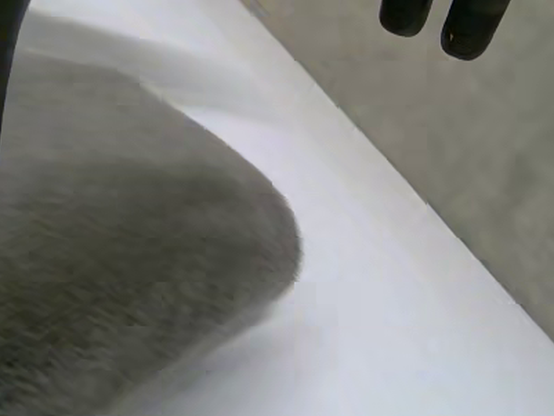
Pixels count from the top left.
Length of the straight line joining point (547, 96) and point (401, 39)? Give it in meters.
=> 0.190 m
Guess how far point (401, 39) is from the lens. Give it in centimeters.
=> 70.1 cm
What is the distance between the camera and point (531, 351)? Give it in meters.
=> 0.569 m
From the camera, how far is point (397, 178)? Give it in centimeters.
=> 67.7 cm
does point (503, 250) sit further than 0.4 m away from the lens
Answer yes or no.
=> Yes
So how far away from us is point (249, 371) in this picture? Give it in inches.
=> 13.0 in
